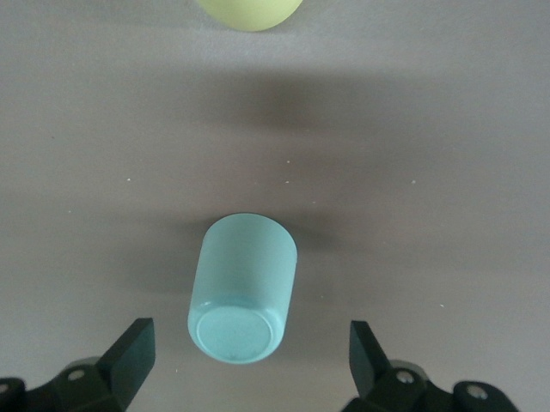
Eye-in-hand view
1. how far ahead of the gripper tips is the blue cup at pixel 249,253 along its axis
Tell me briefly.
About 54 millimetres.
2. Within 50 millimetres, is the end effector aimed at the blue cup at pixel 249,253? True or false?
True.
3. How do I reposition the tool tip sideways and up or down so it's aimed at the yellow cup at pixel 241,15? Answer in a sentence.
Move the gripper 6 millimetres to the left and 152 millimetres up.
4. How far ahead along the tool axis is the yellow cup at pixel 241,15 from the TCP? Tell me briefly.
Something like 12 millimetres.
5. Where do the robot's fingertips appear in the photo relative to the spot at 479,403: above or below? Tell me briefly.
The robot's fingertips appear above the spot at 479,403 in the photo.
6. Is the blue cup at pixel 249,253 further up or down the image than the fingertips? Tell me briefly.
The blue cup at pixel 249,253 is further up in the image.
